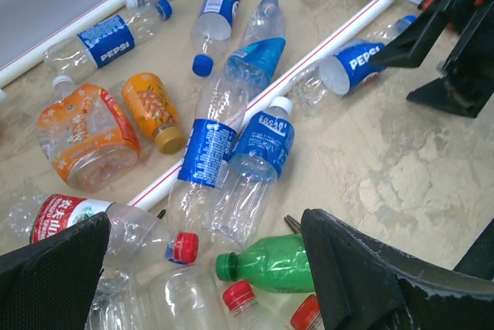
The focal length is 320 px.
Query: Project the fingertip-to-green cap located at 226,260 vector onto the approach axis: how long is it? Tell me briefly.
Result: Around 8.0 cm forward.
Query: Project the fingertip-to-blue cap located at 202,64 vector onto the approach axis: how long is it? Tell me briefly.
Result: Around 35.0 cm forward.
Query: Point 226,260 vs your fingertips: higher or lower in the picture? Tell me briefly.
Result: Point 226,260 is lower in the picture.
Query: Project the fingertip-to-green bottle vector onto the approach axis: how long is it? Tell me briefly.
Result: Around 6.2 cm forward.
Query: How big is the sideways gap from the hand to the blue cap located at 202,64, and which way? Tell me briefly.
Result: 3.0 cm to the left, more or less.
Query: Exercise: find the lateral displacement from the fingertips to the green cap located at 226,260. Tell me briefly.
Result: My estimate is 0.6 cm to the right.
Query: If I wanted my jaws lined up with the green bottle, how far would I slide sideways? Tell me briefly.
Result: My estimate is 5.4 cm to the right.
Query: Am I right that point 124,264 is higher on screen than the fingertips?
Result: No.
